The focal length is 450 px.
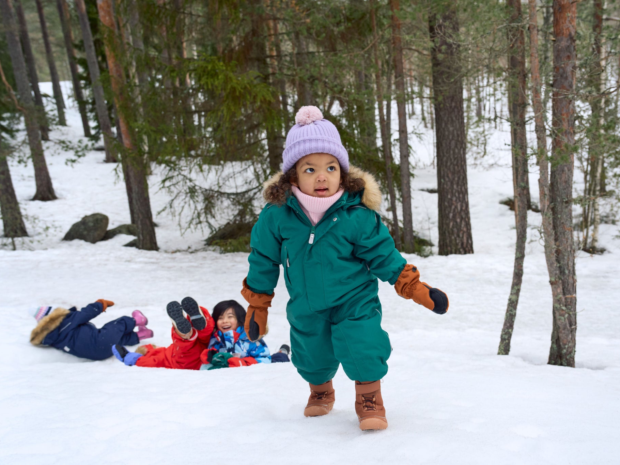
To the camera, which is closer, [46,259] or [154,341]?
[154,341]

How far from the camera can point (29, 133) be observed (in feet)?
43.8

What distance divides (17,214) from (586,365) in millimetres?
12940

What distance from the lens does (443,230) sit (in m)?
9.44

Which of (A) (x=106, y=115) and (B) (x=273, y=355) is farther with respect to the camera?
(A) (x=106, y=115)

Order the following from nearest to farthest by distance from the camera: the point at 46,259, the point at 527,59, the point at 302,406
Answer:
the point at 302,406 < the point at 527,59 < the point at 46,259

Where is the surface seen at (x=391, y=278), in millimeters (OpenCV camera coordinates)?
(426, 241, 2333)

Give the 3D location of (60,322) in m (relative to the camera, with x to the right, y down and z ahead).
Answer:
(-2.57, 0.92, 4.56)

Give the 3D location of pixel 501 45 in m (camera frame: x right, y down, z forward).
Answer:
(2.21, -2.16, 5.20)

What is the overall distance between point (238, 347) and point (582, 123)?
4.14 metres

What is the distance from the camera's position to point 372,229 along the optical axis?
2.35 metres

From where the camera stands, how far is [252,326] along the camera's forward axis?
2526 mm

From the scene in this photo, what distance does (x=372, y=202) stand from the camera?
7.89 ft

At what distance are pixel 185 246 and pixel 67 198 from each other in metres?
7.22

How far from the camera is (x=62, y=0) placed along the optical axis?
2000cm

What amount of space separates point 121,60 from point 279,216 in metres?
7.74

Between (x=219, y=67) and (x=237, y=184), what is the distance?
8.43 meters

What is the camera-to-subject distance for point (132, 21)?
570 inches

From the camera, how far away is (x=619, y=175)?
927 centimetres

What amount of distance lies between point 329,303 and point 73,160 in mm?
10583

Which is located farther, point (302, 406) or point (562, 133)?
point (562, 133)

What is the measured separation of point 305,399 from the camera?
3039mm

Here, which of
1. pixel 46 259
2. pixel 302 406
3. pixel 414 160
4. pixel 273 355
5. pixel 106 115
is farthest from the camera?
pixel 414 160
